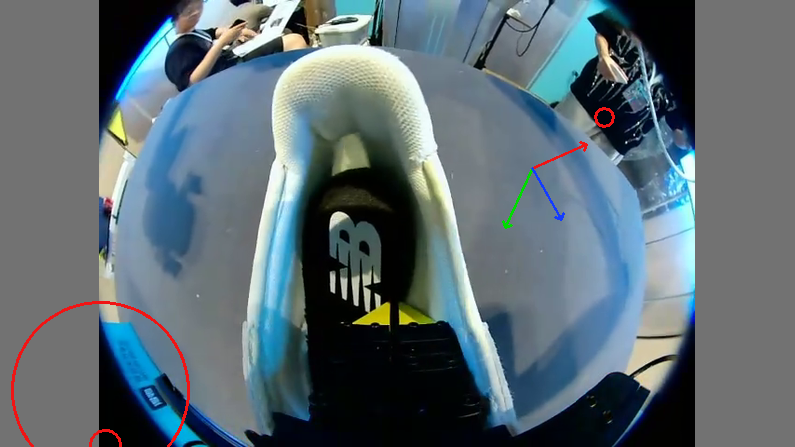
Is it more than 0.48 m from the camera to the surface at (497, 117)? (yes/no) no
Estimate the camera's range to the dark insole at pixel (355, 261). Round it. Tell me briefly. Roughly 0.10 m.
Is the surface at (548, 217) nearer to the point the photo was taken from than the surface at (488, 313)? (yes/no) no
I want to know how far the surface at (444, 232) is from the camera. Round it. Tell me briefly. About 0.06 m from the camera.
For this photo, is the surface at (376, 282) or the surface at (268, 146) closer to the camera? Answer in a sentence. The surface at (376, 282) is the nearer one.
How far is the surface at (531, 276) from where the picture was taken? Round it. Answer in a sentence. The depth is 0.15 m.
